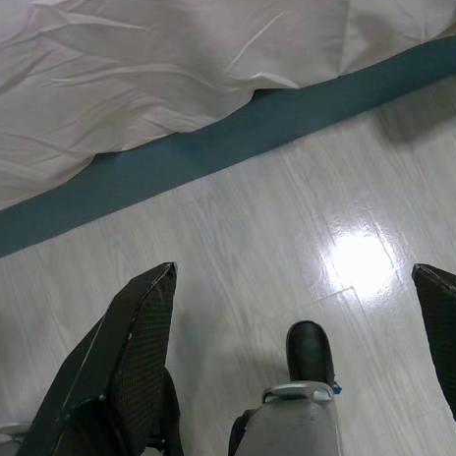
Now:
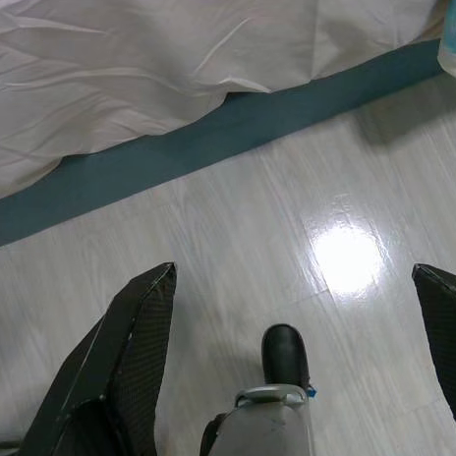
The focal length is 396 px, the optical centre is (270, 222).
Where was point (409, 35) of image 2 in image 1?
[436, 29]
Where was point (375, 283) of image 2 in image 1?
[400, 280]
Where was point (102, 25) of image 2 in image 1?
[145, 20]
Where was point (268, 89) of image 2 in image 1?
[297, 85]
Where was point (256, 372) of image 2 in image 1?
[280, 370]
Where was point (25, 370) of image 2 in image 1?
[53, 368]
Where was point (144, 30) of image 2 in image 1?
[184, 26]
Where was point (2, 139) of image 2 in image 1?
[43, 134]
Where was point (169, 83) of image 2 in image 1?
[203, 78]
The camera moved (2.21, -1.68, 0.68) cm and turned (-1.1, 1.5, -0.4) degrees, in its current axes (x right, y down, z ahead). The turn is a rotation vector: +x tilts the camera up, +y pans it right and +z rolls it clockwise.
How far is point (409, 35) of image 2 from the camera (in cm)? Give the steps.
Same point in image 1: (436, 29)
Lens distortion: small
Corrected for the turn = (436, 29) rotated by (1.1, -1.5, 0.4) degrees = (427, 23)
Parallax in x = 427 - 409 = 18 px
Pixels from centre = 427 - 270 = 157 px
Depth = (focal length * move right - pixels from centre * move ahead) / parallax = (396 * 2.21 - 157 * 0.68) / 18 = (875.16 - 106.76) / 18 = 768.4 / 18 = 42.7 cm
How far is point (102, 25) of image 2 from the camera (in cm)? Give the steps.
Same point in image 1: (145, 20)
Lens distortion: small
Corrected for the turn = (145, 20) rotated by (1.1, -1.5, 0.4) degrees = (134, 8)
Parallax in x = 134 - 102 = 32 px
Pixels from centre = 134 - 270 = -136 px
Depth = (focal length * move right - pixels from centre * move ahead) / parallax = (396 * 2.21 - (-136) * 0.68) / 32 = (875.16 - (-92.48)) / 32 = 967.64 / 32 = 30.2 cm
